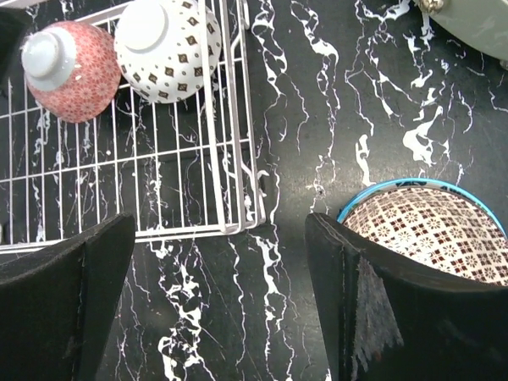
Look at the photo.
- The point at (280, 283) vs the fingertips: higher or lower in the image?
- Lower
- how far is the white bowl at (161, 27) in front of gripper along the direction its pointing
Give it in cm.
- 21.5cm
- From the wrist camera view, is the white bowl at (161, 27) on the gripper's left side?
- Yes
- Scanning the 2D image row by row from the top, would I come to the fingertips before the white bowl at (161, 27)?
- No
